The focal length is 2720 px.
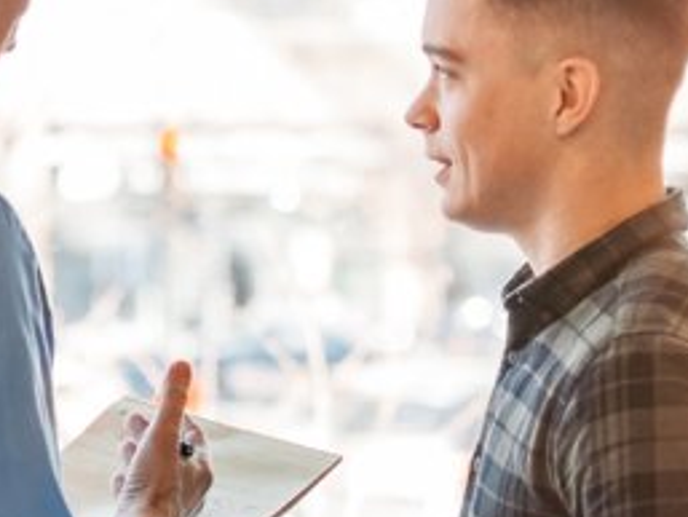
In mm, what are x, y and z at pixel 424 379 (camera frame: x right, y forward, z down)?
(104, 3508, 155)

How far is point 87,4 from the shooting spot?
10.8 feet

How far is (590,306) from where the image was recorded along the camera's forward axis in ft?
5.41

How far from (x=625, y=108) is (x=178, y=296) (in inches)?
66.8

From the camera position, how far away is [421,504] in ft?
11.5

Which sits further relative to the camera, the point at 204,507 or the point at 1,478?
the point at 204,507

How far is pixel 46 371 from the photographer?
155 centimetres

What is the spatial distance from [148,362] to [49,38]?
1.36 feet

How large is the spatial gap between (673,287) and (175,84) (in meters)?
1.80

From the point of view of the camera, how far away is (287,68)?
342 centimetres

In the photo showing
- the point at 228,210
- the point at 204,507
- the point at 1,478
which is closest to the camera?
the point at 1,478

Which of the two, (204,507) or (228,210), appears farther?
(228,210)

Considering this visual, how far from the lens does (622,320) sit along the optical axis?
62.3 inches

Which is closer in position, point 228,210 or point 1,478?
point 1,478

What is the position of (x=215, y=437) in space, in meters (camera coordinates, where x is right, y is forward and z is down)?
(-0.09, 1.87, 0.12)

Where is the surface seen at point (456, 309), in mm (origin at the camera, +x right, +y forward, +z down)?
(146, 3511, 66)

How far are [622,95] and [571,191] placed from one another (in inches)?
2.7

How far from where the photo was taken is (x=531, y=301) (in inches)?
67.1

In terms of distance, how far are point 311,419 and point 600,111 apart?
1778 millimetres

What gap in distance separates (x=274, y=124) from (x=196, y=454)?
5.35 ft

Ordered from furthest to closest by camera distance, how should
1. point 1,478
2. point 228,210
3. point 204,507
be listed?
1. point 228,210
2. point 204,507
3. point 1,478

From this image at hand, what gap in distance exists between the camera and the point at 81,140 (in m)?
3.31

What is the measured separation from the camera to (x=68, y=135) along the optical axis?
331 centimetres
